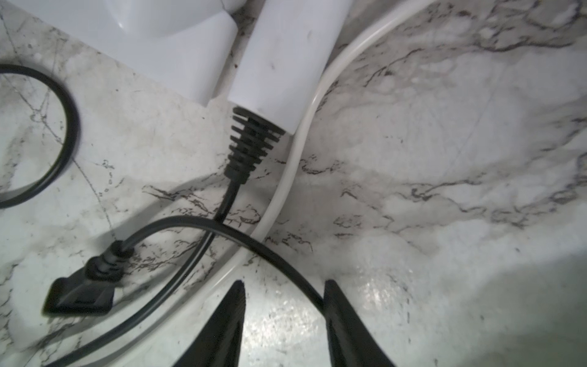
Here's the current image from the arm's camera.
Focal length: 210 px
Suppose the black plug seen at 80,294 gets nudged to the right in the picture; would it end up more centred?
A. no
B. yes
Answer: B
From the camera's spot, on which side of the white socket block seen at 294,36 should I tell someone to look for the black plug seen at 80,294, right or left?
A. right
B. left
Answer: B
